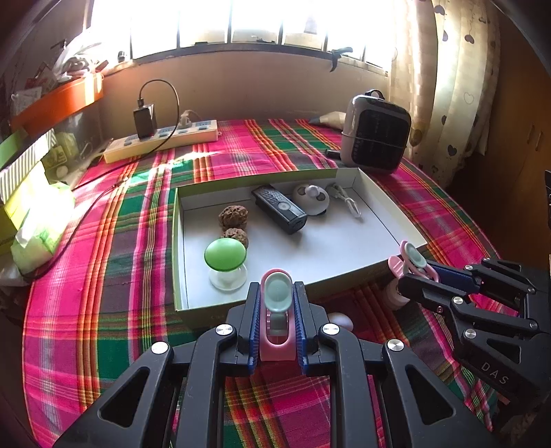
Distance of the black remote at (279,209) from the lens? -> 216 millimeters
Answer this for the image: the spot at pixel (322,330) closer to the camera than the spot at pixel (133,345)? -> yes
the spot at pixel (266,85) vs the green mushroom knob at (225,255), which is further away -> the spot at pixel (266,85)
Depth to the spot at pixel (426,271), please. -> 127 millimeters
